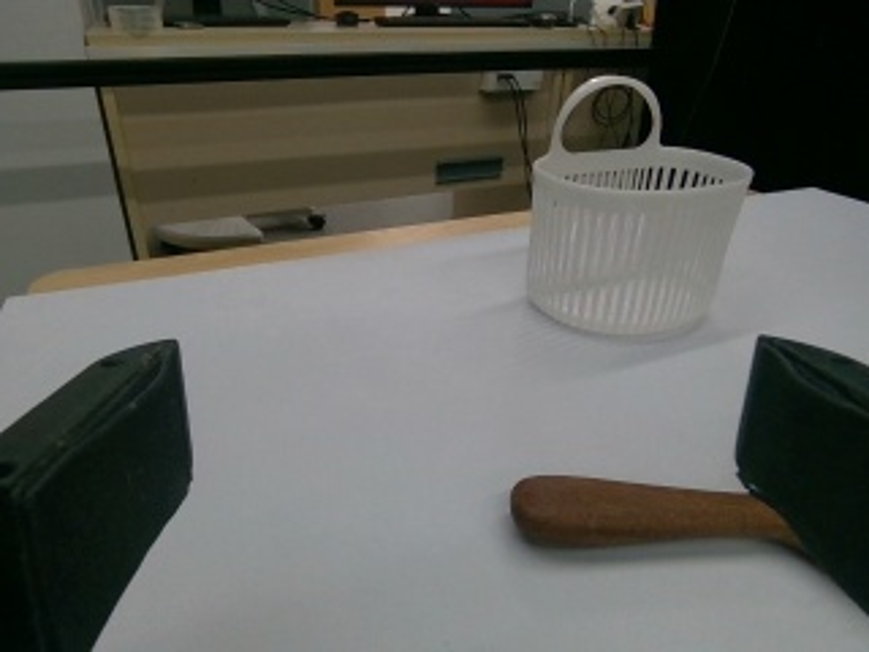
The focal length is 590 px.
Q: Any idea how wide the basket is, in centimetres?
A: 12.0
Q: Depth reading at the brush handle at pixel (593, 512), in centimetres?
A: 21.8
